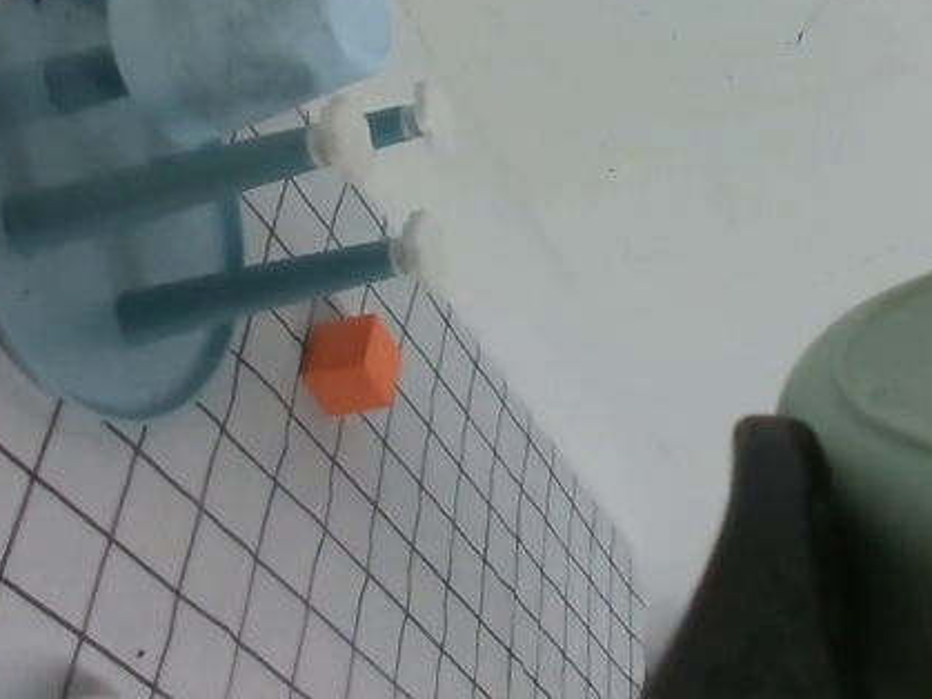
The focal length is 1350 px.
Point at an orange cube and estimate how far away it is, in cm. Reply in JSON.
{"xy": [352, 352], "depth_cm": 70.9}
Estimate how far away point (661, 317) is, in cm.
88.7
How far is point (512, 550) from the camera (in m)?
0.907
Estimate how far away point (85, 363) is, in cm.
54.8
